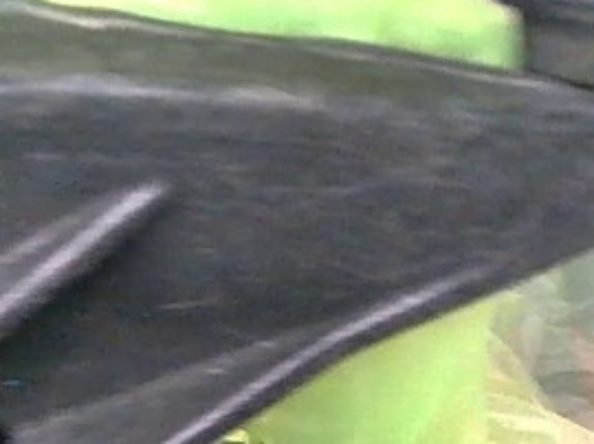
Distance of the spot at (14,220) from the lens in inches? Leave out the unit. 2.4
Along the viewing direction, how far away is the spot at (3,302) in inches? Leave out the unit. 2.5
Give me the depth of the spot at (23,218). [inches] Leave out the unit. 2.4
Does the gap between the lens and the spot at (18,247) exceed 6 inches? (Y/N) N
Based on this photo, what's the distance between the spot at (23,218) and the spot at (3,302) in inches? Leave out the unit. 0.3
